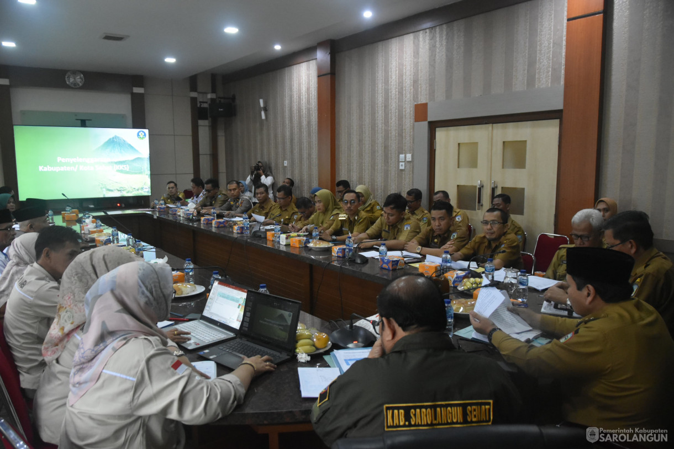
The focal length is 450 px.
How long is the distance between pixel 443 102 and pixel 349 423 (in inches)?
189

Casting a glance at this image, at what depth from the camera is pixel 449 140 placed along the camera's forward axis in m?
5.43

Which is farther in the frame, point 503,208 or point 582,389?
point 503,208

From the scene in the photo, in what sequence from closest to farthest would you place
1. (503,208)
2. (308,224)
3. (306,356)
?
(306,356)
(503,208)
(308,224)

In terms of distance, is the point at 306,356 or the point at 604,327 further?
the point at 306,356

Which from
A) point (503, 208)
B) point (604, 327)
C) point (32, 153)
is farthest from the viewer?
point (32, 153)

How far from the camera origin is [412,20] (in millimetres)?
5648

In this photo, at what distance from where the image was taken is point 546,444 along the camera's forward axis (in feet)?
2.72

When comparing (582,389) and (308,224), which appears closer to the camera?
(582,389)

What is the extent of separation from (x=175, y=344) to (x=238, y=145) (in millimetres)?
7964

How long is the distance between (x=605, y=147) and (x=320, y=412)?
3.94m

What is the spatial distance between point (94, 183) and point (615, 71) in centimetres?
827

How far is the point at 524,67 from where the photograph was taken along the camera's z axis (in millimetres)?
4609

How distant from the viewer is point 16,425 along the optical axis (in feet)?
4.79

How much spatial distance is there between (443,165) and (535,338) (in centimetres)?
393

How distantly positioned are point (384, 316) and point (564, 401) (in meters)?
0.78

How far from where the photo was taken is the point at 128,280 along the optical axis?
133 centimetres

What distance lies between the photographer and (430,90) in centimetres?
554

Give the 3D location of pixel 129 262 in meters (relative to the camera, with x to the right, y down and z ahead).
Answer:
(-0.65, 0.12, 1.40)

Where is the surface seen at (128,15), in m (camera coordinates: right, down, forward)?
(-2.27, -2.29, 4.93)

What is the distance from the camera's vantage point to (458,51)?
205 inches

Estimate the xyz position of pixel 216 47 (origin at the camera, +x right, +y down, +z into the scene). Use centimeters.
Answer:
(-173, -253, 645)

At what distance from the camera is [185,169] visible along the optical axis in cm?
941
